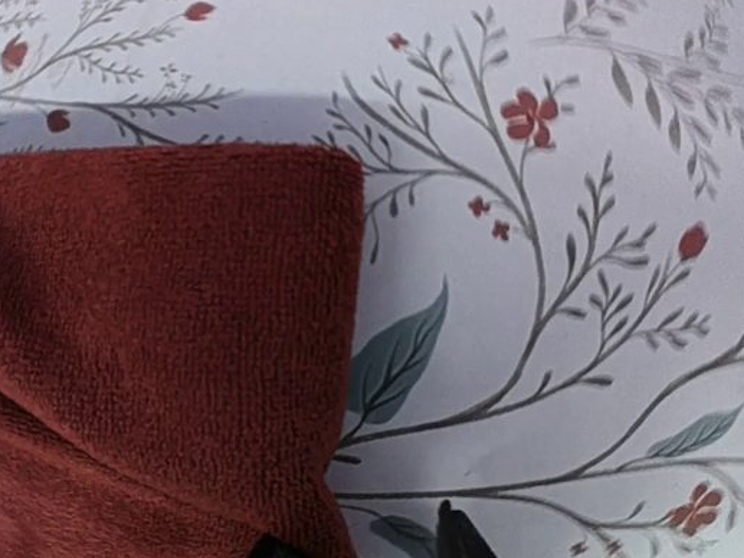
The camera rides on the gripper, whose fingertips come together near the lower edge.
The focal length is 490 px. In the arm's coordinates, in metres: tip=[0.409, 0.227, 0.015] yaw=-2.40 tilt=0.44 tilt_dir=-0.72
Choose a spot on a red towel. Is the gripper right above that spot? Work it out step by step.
Red towel: pixel (127, 318)
Where the gripper would land: (370, 518)
Error right in the picture ≈ -0.041 m
Error up in the picture ≈ 0.047 m
Picture right, in the arm's axes = (cos(yaw), sin(yaw)) = (cos(-2.40), sin(-2.40)) = (-0.737, -0.675)
Picture up, in the arm's axes = (-sin(yaw), cos(yaw)) = (0.675, -0.737)
Move = error right × picture right + error up × picture up = -0.041 × (-0.737, -0.675) + 0.047 × (0.675, -0.737) = (0.062, -0.007) m
Goal = tip + move = (0.409, 0.227) + (0.062, -0.007) = (0.471, 0.220) m
Length of the move = √(0.062² + (-0.007)²) = 0.062 m
Lined up (within 0.02 m)? 0.062 ≥ 0.02, so no
